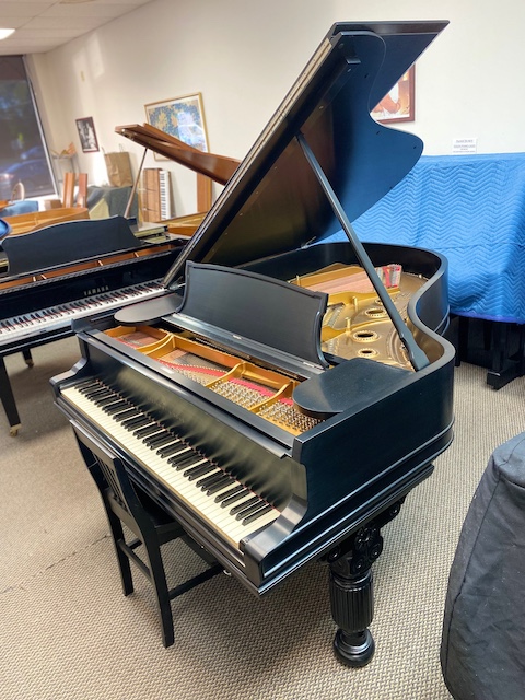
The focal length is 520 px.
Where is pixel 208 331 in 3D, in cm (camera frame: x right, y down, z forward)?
(-20, -7, 186)

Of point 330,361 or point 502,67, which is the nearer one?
point 330,361

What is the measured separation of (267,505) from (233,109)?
16.2 ft

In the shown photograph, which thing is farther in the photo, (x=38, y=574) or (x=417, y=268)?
(x=417, y=268)

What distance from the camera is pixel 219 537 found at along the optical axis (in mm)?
1243

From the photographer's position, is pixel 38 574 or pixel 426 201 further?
pixel 426 201

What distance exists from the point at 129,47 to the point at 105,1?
849mm

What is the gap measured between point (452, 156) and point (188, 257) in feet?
6.41

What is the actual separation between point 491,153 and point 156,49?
4.41 meters

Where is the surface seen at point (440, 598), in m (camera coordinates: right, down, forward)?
(0.64, 0.90, 1.86)

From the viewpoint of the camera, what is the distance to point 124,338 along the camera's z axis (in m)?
2.15

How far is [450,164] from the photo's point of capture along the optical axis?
3135 millimetres

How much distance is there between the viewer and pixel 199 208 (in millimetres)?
6180

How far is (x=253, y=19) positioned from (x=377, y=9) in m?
1.48

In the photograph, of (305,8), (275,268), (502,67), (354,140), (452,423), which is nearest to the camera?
(452,423)

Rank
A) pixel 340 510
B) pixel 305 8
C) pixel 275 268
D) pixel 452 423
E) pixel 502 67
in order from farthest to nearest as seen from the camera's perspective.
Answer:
pixel 305 8 > pixel 502 67 > pixel 275 268 > pixel 452 423 > pixel 340 510

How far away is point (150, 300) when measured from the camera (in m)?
2.27

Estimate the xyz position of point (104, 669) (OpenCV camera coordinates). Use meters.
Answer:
(-0.53, 1.08, 1.74)

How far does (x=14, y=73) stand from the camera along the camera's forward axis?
27.7 ft

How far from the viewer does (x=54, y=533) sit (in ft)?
7.82

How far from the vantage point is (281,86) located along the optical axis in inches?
187

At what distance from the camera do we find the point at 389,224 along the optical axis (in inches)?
136

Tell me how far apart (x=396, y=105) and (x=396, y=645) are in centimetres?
363
